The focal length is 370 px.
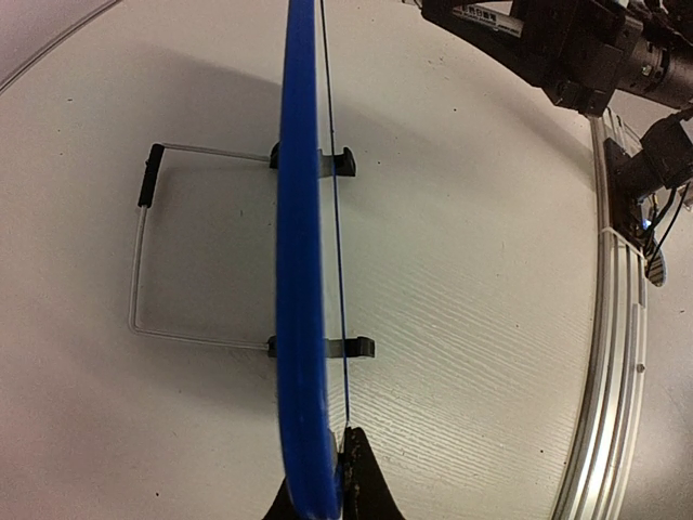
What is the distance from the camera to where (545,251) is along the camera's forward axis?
359 millimetres

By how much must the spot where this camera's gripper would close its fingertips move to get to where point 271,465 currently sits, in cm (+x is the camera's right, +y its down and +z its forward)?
(-4.5, 9.1, 12.5)

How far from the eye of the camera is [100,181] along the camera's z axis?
26.2cm

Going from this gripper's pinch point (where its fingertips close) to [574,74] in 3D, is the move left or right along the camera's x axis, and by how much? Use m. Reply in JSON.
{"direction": "right", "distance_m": 0.125}

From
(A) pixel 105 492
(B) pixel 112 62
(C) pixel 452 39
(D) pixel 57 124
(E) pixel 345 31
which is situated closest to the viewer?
(A) pixel 105 492

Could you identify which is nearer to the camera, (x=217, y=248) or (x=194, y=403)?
(x=194, y=403)

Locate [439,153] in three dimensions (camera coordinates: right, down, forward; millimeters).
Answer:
(107, -105, 369)

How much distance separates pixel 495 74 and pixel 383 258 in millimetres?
382

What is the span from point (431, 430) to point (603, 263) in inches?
12.35

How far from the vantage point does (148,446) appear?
201 millimetres

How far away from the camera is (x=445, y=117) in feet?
1.305

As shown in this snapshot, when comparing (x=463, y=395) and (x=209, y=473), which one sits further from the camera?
(x=463, y=395)

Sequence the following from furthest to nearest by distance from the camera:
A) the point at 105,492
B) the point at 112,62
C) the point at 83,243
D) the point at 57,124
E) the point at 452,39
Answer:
the point at 452,39, the point at 112,62, the point at 57,124, the point at 83,243, the point at 105,492

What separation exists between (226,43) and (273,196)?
0.702ft

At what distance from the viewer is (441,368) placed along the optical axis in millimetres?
277

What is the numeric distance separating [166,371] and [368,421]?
5.80 inches

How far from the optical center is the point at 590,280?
1.201ft

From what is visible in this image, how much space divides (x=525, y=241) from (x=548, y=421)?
0.186 meters

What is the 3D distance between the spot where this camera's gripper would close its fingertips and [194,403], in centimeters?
16.8

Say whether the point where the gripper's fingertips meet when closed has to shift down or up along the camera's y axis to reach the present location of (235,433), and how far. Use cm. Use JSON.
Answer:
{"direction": "down", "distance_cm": 6.9}

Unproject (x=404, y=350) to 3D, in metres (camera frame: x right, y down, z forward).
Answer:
(0.052, 0.075, 0.275)

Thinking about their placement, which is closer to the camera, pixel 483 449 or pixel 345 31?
pixel 483 449

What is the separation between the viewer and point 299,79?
0.061m

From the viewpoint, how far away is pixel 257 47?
37.0cm

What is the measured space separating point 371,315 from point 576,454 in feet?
0.842

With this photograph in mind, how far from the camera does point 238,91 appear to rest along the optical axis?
335mm

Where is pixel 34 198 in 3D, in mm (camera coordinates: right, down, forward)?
(-259, -47, 239)
